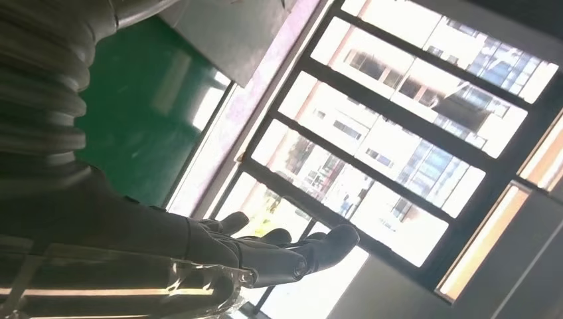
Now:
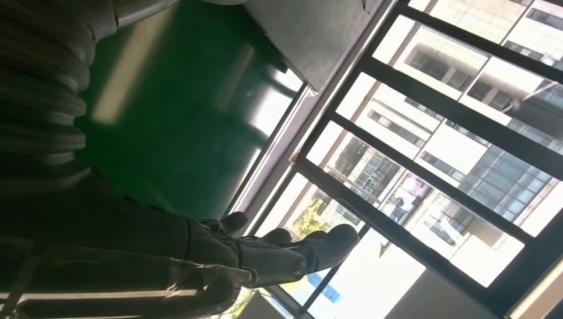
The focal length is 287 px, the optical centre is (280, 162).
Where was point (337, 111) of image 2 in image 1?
[279, 110]
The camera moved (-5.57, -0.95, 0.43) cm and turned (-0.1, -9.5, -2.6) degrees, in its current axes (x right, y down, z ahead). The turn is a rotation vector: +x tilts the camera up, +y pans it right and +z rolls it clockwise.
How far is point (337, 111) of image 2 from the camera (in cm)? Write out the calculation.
Match in image 1: (279, 110)
Lens distortion: small
Without the rotation = (279, 110) rotated by (0.1, 9.5, 2.6) degrees = (329, 110)
Parallax in x = 329 − 337 = -8 px, too small to triangulate
Depth by eye ≈ 310.4 cm
